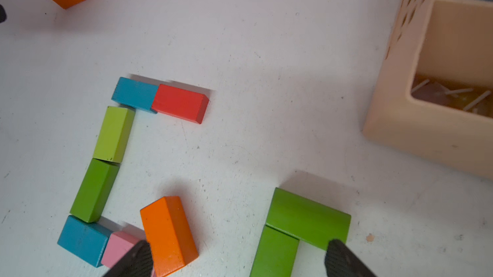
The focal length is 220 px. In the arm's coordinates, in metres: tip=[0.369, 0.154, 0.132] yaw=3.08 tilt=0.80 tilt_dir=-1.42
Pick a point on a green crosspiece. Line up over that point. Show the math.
Green crosspiece: pixel (309, 220)
Going straight down, the gripper lands at: (266, 229)
Offset right in the image ~ 0.035 m
Offset up in the image ~ 0.007 m
Image right, in the arm's axes = (cos(yaw), sin(yaw)) = (cos(3.08), sin(3.08)) = (-0.998, 0.062)
Image up, in the arm's axes = (-sin(yaw), cos(yaw)) = (-0.062, -0.998)
Move = offset right * image right + offset up * image up = 0.035 * (-0.998, 0.062) + 0.007 * (-0.062, -0.998) = (-0.035, -0.005) m
Target = tip + move = (0.369, 0.154) + (-0.035, -0.005) = (0.334, 0.149) m
Distance to move = sqrt((-0.035)**2 + (-0.005)**2) = 0.035 m
Lined up before the move (within 0.02 m)? 0.035 >= 0.02, so no
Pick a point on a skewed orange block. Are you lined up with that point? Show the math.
Skewed orange block: pixel (170, 236)
Going straight down, the gripper lands at: (266, 229)
Offset right in the image ~ -0.087 m
Offset up in the image ~ -0.008 m
Image right, in the arm's axes = (cos(yaw), sin(yaw)) = (cos(3.08), sin(3.08)) = (-0.998, 0.062)
Image up, in the arm's axes = (-sin(yaw), cos(yaw)) = (-0.062, -0.998)
Move = offset right * image right + offset up * image up = -0.087 * (-0.998, 0.062) + (-0.008) * (-0.062, -0.998) = (0.087, 0.003) m
Target = tip + move = (0.369, 0.154) + (0.087, 0.003) = (0.456, 0.157) m
Distance to move = sqrt(0.087**2 + 0.003**2) = 0.087 m
Lined up (within 0.02 m)? 0.087 >= 0.02, so no
